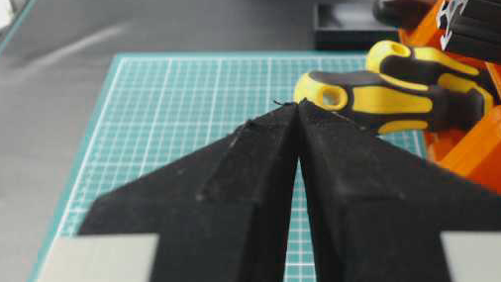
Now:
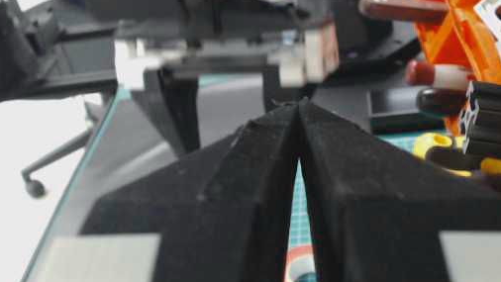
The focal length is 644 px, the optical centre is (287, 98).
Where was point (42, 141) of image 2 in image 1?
out of view
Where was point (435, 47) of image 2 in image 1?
out of view
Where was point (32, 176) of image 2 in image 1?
out of view
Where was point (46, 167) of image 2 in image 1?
out of view
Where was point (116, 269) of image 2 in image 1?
on the gripper
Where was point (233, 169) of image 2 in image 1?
on the gripper
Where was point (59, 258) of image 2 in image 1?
on the gripper
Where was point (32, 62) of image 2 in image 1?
out of view
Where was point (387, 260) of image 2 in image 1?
on the gripper
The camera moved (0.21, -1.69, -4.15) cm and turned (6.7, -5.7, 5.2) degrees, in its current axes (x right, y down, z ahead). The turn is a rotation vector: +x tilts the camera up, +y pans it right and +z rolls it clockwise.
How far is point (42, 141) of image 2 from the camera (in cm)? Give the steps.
Same point in image 1: out of view, so can't triangulate
Estimated depth ≈ 200.4 cm
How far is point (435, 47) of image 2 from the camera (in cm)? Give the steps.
Same point in image 1: out of view, so can't triangulate
Estimated depth ≈ 45.2 cm
